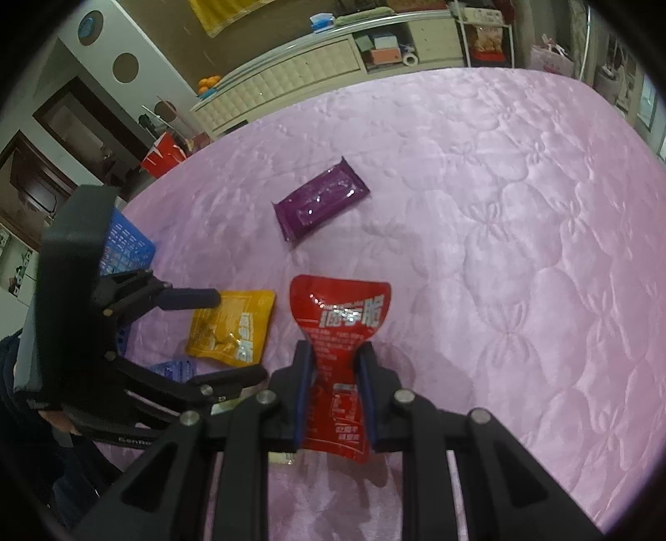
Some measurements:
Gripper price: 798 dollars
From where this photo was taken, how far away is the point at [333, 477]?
11.6 centimeters
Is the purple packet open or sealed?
The purple packet looks sealed.
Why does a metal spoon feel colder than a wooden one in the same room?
Metal conducts heat away from your hand faster than wood does.
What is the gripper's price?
798 dollars
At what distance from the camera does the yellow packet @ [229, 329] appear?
17.9 centimeters
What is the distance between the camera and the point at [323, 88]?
117.6 centimeters
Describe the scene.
A black gripper reaches over a pale pink quilted surface with several small, shiny packets on it. A red packet is between the gripper's jaws, and other packets lie nearby. Behind the surface are a long, light-coloured cabinet and some household items, with doorways to the left.
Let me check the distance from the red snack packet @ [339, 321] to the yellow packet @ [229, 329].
10.3 centimeters
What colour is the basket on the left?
Blue
